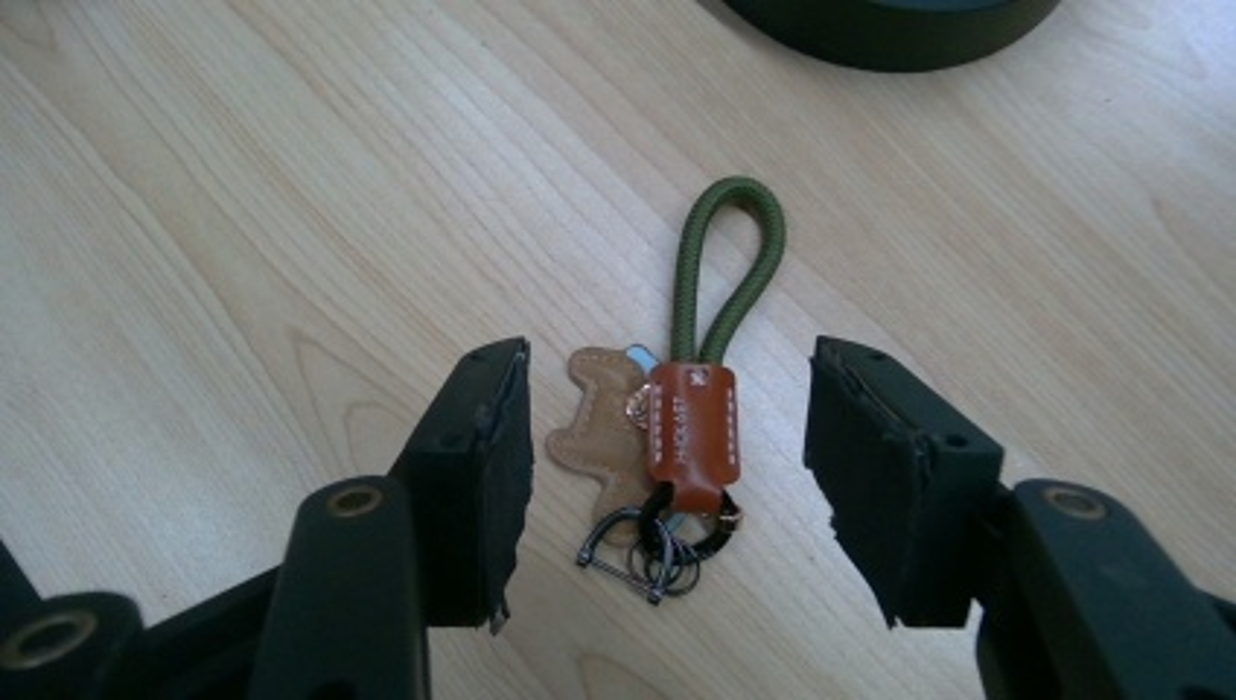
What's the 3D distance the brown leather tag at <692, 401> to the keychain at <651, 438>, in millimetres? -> About 15 mm
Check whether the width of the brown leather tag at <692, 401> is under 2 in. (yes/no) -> Yes
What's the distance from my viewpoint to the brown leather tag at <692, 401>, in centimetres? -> About 17.2 cm
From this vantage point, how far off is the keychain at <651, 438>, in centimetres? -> About 17.2 cm
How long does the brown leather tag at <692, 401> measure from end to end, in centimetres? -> About 3.9 cm
